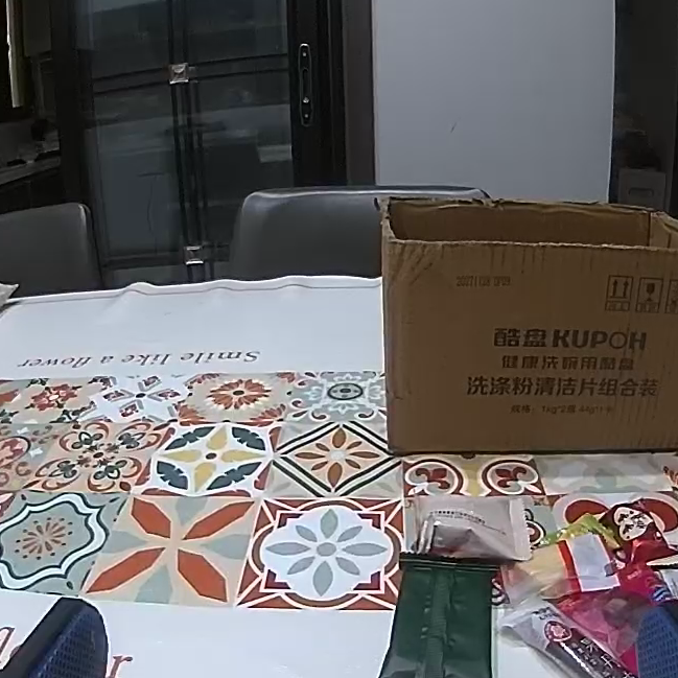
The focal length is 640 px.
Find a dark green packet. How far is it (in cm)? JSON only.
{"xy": [440, 657], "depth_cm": 27.6}
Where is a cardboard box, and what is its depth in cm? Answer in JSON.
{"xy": [538, 327], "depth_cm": 38.7}
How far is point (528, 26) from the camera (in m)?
1.277
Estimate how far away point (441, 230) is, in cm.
49.8
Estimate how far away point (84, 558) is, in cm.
34.8
